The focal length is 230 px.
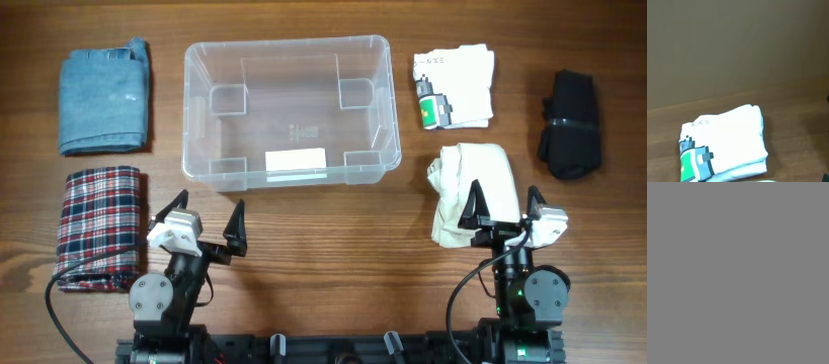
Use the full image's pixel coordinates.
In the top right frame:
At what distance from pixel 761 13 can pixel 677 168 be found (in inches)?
15.57

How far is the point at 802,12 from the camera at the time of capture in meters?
0.571

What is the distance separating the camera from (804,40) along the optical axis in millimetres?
603

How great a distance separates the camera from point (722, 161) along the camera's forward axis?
338mm

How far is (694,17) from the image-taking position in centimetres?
53.0

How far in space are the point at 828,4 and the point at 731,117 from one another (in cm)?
36.5

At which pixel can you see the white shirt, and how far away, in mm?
(722, 147), 365 mm

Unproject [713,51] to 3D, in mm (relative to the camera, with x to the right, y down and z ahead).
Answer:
(-64, -99, 574)

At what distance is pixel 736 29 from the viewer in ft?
1.835

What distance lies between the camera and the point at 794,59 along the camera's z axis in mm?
620

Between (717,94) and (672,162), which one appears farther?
(717,94)

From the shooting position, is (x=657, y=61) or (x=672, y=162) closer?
(x=672, y=162)

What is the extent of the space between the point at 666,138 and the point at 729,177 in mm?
201

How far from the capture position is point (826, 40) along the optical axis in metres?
0.612

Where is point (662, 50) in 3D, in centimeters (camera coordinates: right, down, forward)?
(-18.6, -10.1, 55.0)

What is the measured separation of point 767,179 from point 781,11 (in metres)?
0.396

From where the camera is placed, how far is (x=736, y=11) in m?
0.542

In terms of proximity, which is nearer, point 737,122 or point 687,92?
point 737,122
